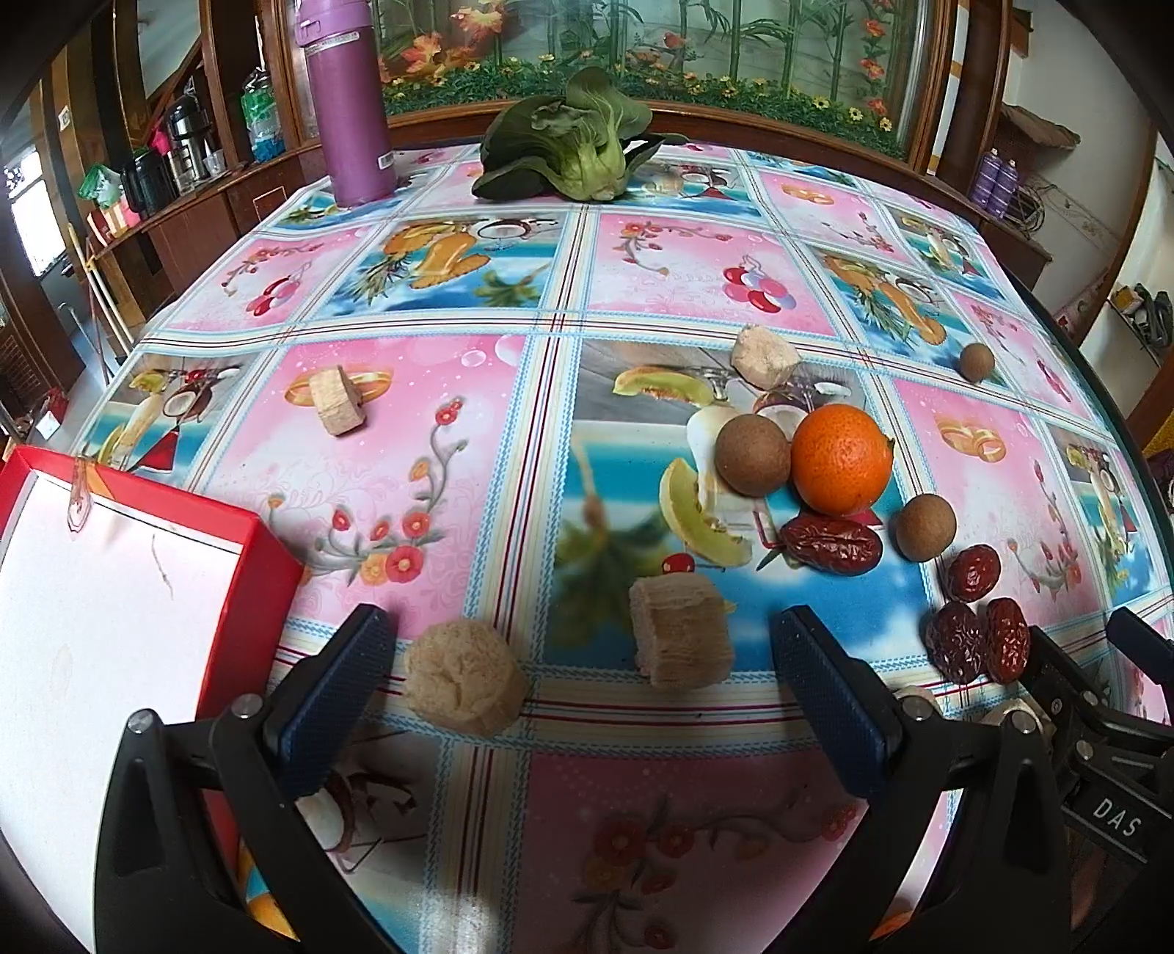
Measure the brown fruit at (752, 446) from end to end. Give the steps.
Physical span ~ 2.5 cm
Endpoints: (752, 414), (752, 497)
Span in the image = 497 - 414 = 83 px
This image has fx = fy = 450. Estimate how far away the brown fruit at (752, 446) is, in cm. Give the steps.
Distance from the camera = focal length * physical span / span in the image = 450 * 2.5 / 83 = 13.6 cm
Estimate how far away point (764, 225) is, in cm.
26.9
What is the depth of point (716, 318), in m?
0.190
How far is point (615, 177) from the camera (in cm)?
25.8
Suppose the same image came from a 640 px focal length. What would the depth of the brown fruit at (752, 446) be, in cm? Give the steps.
Distance from the camera = focal length * physical span / span in the image = 640 * 2.5 / 83 = 19.3 cm
